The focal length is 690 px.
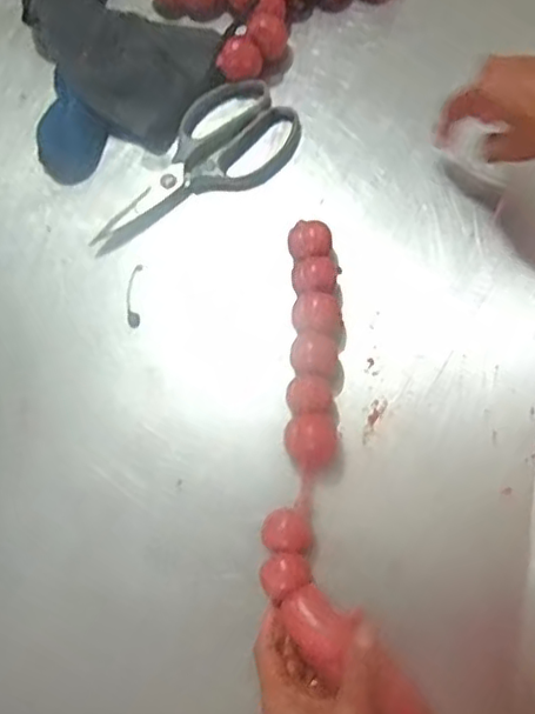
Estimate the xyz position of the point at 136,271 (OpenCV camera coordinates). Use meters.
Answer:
(-0.109, -0.071, 0.601)

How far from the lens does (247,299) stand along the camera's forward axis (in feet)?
1.88

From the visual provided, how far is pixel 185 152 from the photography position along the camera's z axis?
2.025ft

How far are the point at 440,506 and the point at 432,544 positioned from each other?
0.096 ft

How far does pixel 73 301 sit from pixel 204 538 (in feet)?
0.75

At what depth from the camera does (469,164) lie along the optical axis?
23.34 inches

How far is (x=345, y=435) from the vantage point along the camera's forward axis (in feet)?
1.74

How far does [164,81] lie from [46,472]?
1.127ft

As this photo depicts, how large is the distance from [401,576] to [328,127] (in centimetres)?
38.8

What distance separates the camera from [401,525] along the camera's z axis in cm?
51.0

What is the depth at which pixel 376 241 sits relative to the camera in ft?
1.90

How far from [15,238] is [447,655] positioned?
1.612 ft

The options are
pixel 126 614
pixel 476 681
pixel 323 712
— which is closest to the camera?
pixel 323 712

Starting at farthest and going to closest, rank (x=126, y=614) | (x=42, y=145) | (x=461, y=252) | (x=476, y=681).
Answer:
(x=42, y=145) → (x=461, y=252) → (x=126, y=614) → (x=476, y=681)

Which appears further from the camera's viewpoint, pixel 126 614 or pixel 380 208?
pixel 380 208

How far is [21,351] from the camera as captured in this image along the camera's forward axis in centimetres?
58.8

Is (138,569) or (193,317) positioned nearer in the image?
(138,569)

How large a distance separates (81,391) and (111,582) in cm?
15.5

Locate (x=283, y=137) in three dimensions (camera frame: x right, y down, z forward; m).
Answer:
(0.016, -0.190, 0.620)

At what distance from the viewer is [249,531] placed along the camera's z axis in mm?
515

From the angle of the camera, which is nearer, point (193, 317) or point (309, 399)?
point (309, 399)

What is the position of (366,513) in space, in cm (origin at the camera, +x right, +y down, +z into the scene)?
(7.5, 12.0, 51.4)

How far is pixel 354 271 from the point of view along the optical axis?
1.874ft
